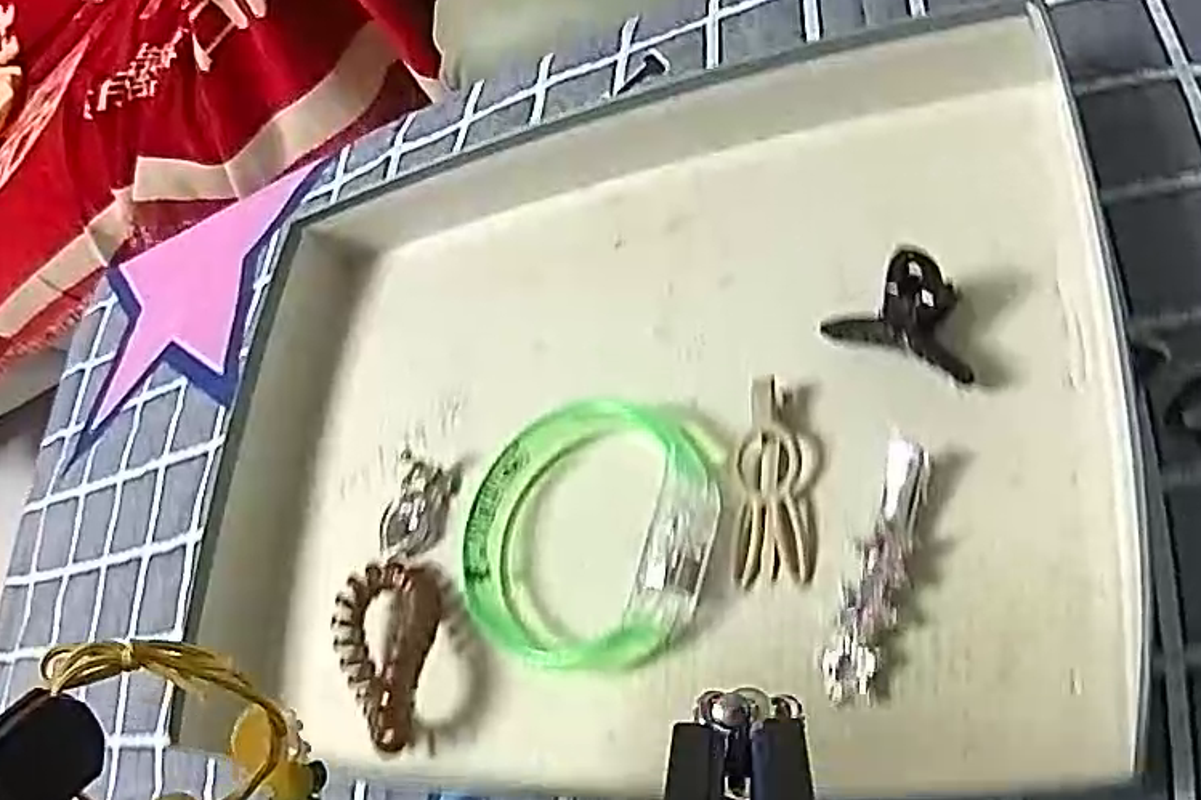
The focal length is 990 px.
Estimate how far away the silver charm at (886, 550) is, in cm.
23.8
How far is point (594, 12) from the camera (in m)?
0.507
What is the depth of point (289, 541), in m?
0.335
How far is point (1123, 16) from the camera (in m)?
0.269
